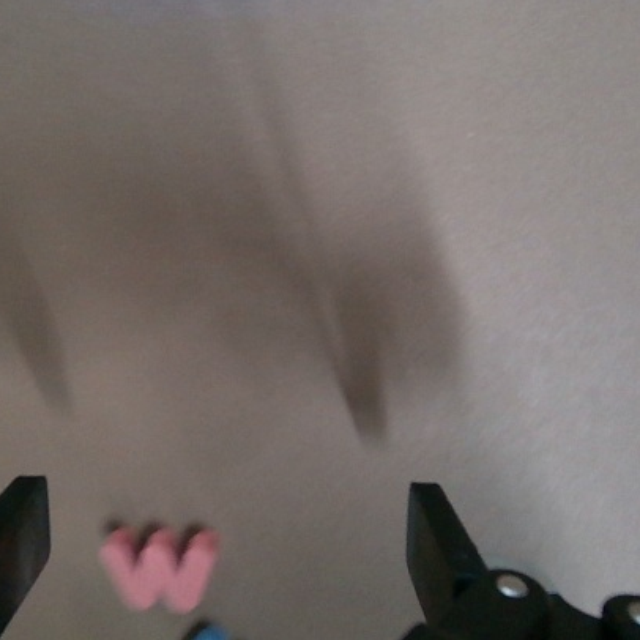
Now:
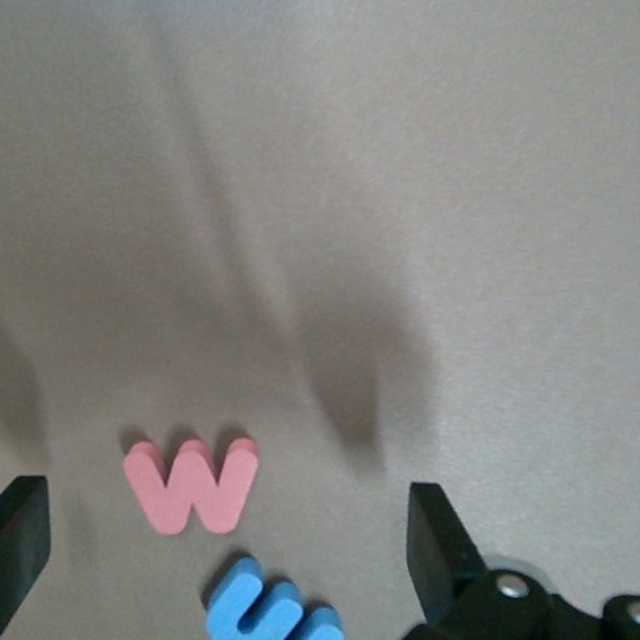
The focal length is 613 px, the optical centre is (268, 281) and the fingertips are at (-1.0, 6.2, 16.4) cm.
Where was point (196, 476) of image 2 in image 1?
[161, 567]
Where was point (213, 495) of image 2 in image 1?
[175, 583]
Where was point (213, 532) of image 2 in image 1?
[176, 613]
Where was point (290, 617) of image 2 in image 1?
out of view
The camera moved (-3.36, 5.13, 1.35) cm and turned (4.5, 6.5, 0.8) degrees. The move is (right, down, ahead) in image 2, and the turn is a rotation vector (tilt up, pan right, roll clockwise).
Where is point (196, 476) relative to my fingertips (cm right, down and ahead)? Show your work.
In image 1: (161, 567)
Lens distortion: small
Without the rotation = (161, 567) rotated by (-4.5, -6.5, -0.8) degrees = (86, 639)
Disparity in y = 639 - 476 = 163 px
Pixels from centre = 639 - 281 = 358 px
Depth = (focal length · move down - pixels from centre · move ahead) / disparity = (613 · 5.13 - 358 · 1.35) / 163 = (3144.69 - 483.3) / 163 = 2661.39 / 163 = 16.3 cm
Right of the camera = (x - centre x) · depth / focal length = (196 - 268) · 16.3 / 613 = -1.9 cm
Down from the camera = (y - centre y) · depth / focal length = (476 - 281) · 16.3 / 613 = 5.2 cm
Offset = (right, down, depth) - fingertips = (-1.9, 5.2, 16.3) - (-1.0, 6.2, 16.4) = (-0.9, -1.0, -0.1) cm
Is that point where the fingertips would close? maybe
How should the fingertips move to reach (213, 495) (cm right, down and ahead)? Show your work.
In image 1: (175, 583)
Lens distortion: small
Without the rotation = (175, 583) rotated by (-4.5, -6.5, -0.8) degrees = (101, 656)
Disparity in y = 656 - 495 = 161 px
Pixels from centre = 656 - 281 = 375 px
Depth = (focal length · move down - pixels from centre · move ahead) / disparity = (613 · 5.13 - 375 · 1.35) / 161 = (3144.69 - 506.25) / 161 = 2638.44 / 161 = 16.4 cm
Right of the camera = (x - centre x) · depth / focal length = (213 - 268) · 16.4 / 613 = -1.5 cm
Down from the camera = (y - centre y) · depth / focal length = (495 - 281) · 16.4 / 613 = 5.7 cm
Offset = (right, down, depth) - fingertips = (-1.5, 5.7, 16.4) - (-1.0, 6.2, 16.4) = (-0.5, -0.5, 0.0) cm
Is that point where the fingertips would close? yes
